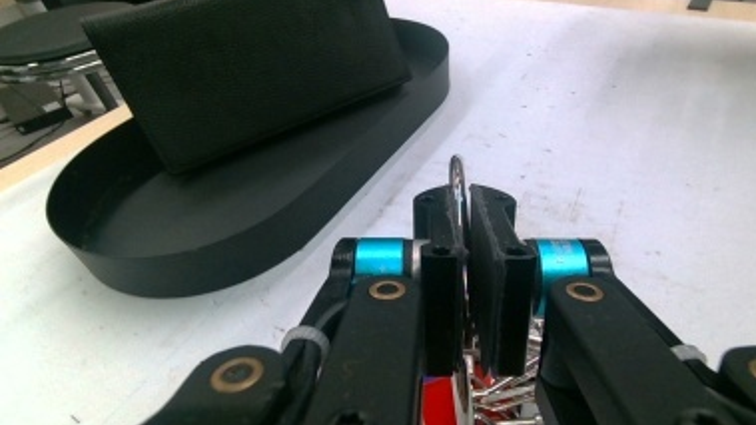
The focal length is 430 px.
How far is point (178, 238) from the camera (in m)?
0.238
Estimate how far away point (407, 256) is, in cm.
8.6
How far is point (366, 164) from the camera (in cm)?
25.6
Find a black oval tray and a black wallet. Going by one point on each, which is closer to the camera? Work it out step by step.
Black oval tray: at (172, 234), depth: about 24.1 cm
Black wallet: at (244, 56), depth: about 27.8 cm
Depths: 24.1 < 27.8
Answer: black oval tray
